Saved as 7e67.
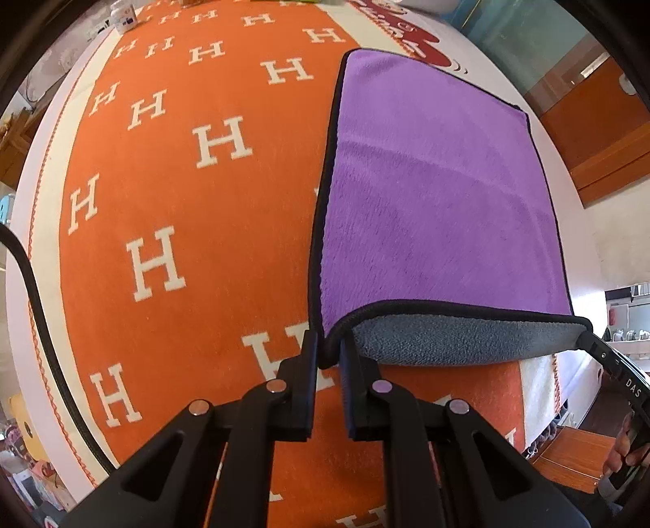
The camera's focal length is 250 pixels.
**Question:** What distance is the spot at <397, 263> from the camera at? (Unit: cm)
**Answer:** 16.2

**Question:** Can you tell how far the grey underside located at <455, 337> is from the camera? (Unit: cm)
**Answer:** 14.2

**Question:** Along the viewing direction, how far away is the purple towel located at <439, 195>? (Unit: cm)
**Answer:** 17.7

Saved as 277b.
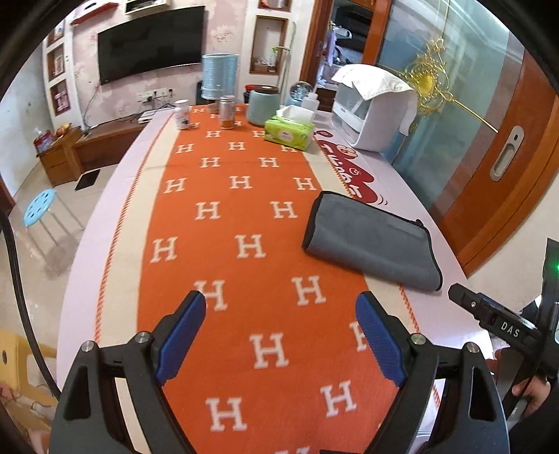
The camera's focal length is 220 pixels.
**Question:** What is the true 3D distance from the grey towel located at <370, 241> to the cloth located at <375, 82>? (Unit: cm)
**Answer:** 47.9

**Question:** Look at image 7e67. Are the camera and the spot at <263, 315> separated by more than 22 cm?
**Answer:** No

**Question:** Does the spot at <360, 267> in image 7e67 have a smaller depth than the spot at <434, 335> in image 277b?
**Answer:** Yes

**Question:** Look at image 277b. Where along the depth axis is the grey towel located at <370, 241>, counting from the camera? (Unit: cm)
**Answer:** 38.6

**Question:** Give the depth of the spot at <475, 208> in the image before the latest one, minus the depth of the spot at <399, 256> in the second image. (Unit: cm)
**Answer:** -19.0

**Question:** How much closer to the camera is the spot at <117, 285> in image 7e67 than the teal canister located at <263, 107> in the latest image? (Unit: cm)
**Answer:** 47.0

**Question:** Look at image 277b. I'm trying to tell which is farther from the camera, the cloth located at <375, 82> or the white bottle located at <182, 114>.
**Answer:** white bottle

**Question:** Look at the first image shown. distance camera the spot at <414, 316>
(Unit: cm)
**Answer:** 14.5

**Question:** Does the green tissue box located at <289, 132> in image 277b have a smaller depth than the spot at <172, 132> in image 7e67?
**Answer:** No

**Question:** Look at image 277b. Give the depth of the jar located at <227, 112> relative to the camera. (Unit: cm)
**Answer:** 58.6

